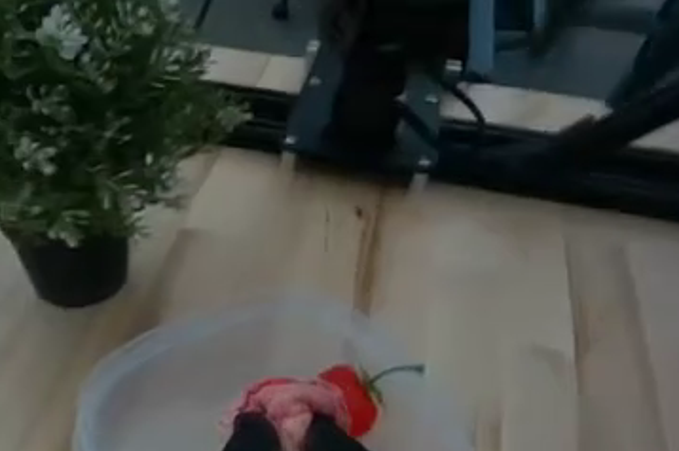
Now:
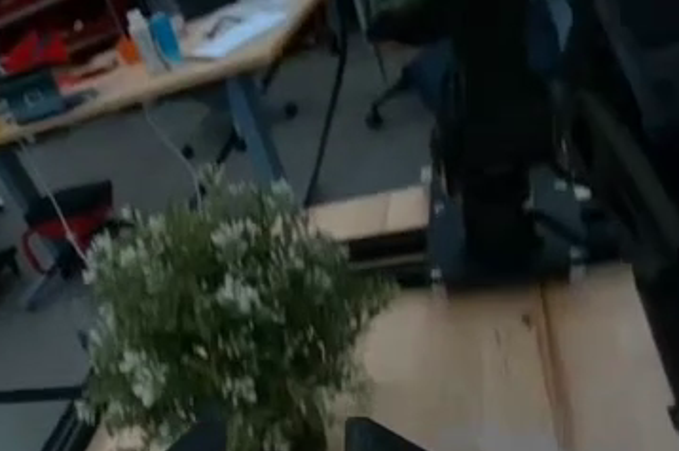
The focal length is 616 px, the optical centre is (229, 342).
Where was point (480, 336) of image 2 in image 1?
[313, 215]
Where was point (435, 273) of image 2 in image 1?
[289, 140]
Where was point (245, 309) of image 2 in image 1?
[68, 55]
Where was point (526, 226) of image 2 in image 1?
[390, 121]
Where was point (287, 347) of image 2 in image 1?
[107, 127]
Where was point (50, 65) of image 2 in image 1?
out of view
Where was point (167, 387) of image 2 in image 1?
out of view
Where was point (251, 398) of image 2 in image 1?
[47, 170]
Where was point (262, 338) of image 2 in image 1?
[81, 106]
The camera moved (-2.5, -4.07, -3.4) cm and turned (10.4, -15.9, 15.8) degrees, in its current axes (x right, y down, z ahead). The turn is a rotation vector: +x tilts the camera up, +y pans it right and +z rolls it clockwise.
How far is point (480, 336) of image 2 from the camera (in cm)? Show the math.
Match in image 1: (313, 215)
Lens distortion: small
Without the rotation = (313, 215) rotated by (-10.4, 15.9, -15.8) degrees = (467, 280)
Shift in y = 280 - 336 = -56 px
Pixels from centre = 280 - 342 = -62 px
Depth = (focal length * move down - pixels from centre * move ahead) / shift = (616 * (-4.07) - (-62) * (-3.4)) / (-56) = (-2507.12 - 210.8) / (-56) = -2717.92 / (-56) = 48.5 cm
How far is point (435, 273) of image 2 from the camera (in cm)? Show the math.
Match in image 1: (289, 140)
Lens distortion: small
Without the rotation = (289, 140) rotated by (-10.4, 15.9, -15.8) degrees = (418, 218)
Shift in y = 218 - 273 = -55 px
Pixels from centre = 218 - 342 = -124 px
Depth = (focal length * move down - pixels from centre * move ahead) / shift = (616 * (-4.07) - (-124) * (-3.4)) / (-55) = (-2507.12 - 421.6) / (-55) = -2928.72 / (-55) = 53.2 cm
